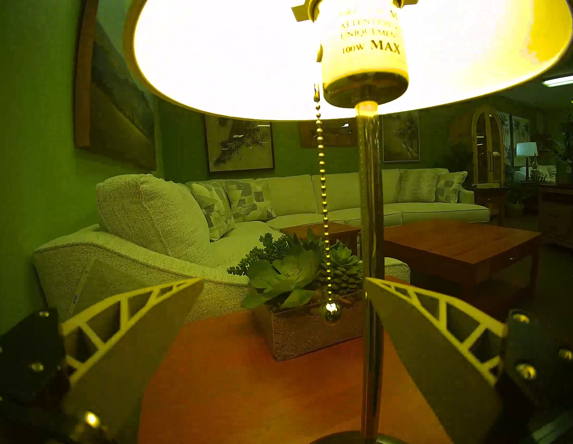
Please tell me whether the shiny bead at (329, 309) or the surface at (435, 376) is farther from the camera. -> The shiny bead at (329, 309)
